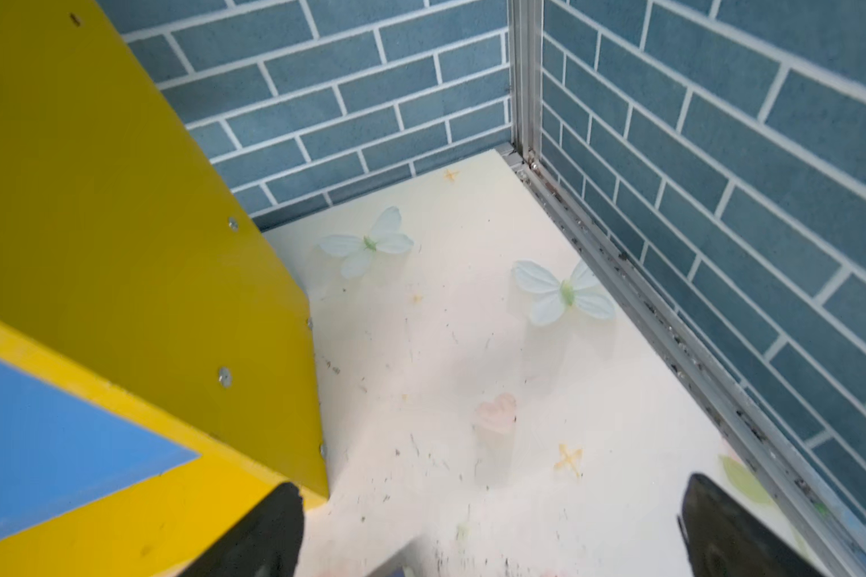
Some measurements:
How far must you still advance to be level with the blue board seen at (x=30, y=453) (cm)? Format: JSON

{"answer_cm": 8.0}

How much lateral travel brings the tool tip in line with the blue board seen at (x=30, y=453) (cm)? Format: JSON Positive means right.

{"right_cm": -23.4}

